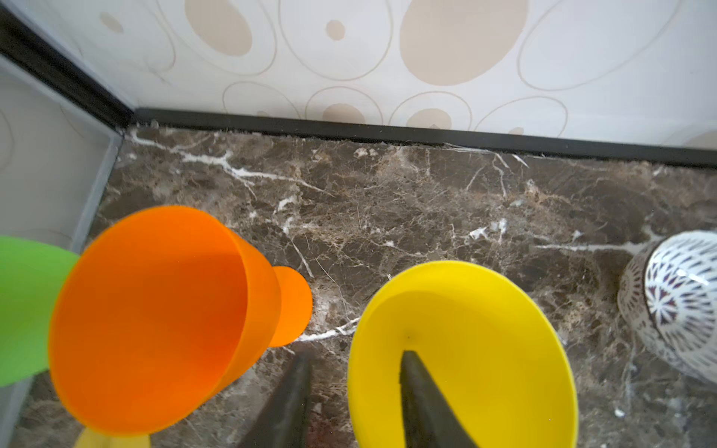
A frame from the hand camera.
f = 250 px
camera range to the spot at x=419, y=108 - 30.6 cm
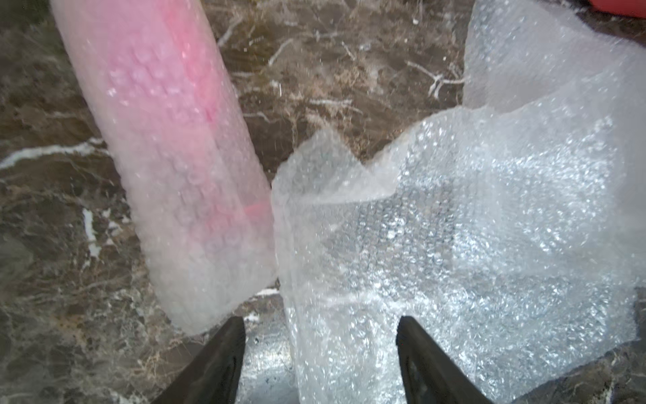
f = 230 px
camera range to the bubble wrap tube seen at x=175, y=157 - 13.1 cm
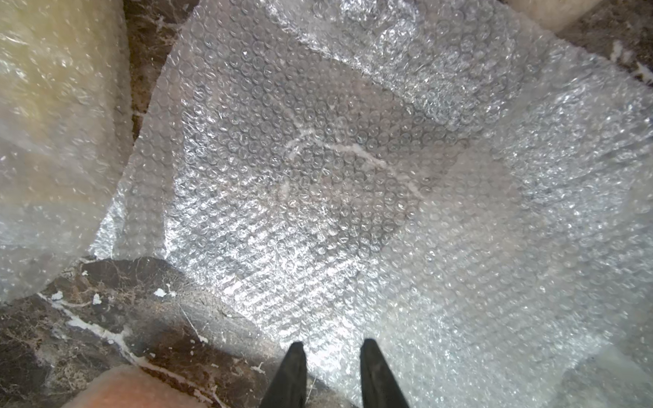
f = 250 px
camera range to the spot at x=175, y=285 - 23.5 cm
